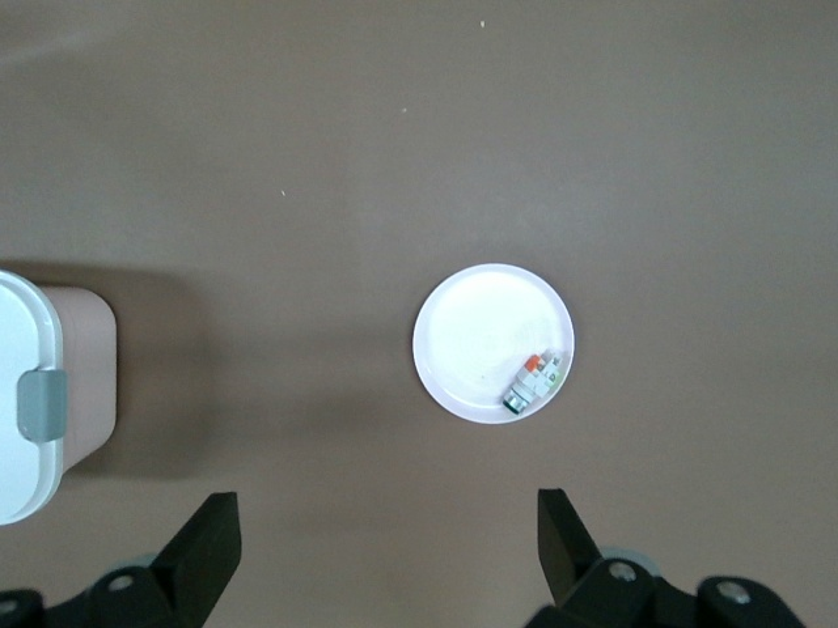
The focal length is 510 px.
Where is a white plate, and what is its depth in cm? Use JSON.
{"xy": [492, 314], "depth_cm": 59.2}
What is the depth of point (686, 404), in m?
0.601
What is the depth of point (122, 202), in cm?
58.9
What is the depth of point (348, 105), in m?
0.576
